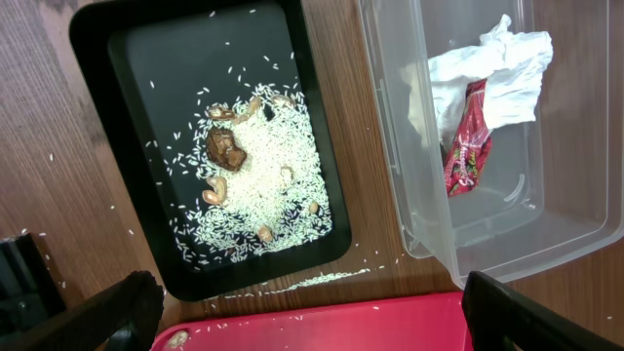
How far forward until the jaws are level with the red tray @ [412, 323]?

Estimated 8.2 inches.

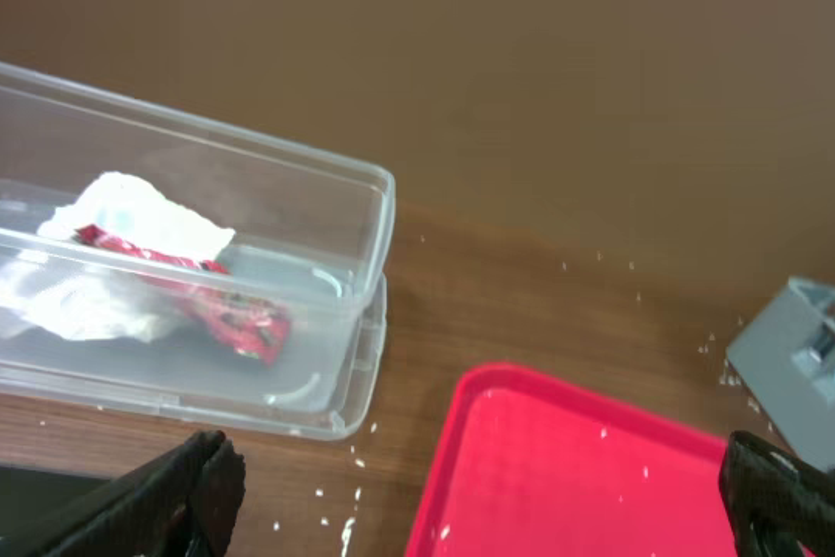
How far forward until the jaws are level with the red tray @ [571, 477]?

Estimated 6.9 inches.

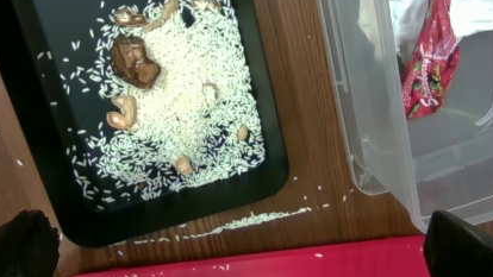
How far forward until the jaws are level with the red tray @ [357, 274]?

Estimated 8.2 inches.

